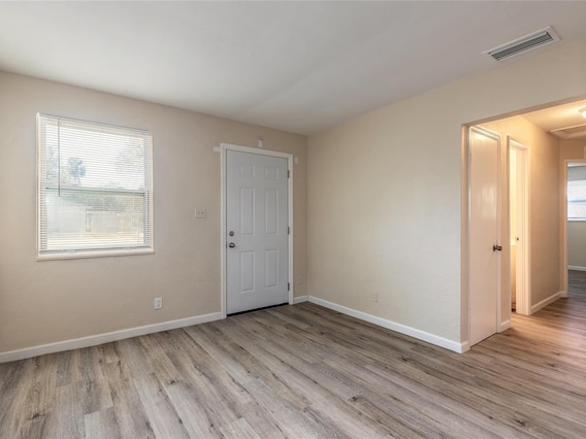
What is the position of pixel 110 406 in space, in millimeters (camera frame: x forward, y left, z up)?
(2067, 1260, -1297)

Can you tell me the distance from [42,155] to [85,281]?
1295 mm

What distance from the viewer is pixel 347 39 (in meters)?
2.18

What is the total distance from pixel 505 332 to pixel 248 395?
2948 millimetres

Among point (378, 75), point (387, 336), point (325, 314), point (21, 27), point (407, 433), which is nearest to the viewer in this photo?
point (407, 433)

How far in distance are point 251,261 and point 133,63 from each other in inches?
103

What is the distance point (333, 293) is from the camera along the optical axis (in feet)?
14.0

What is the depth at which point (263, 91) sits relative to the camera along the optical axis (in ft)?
10.1

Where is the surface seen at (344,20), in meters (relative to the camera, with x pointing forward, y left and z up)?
(1.97, -0.34, 1.33)

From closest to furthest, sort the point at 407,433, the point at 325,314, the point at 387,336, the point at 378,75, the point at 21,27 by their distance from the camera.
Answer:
the point at 407,433 < the point at 21,27 < the point at 378,75 < the point at 387,336 < the point at 325,314

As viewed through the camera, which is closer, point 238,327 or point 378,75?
point 378,75

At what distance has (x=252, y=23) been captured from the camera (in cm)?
202

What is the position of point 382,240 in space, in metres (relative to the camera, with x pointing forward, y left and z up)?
(3.57, -1.08, -0.26)

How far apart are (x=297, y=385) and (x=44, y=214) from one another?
2.83 meters

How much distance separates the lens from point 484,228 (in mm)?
3096

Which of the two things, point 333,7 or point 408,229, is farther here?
point 408,229

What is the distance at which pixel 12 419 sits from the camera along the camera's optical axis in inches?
76.1

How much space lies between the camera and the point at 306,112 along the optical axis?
370cm

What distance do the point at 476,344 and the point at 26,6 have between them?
4546 mm

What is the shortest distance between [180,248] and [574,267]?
8.62 metres

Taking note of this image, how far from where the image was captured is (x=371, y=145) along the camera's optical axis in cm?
369

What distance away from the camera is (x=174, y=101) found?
337 cm
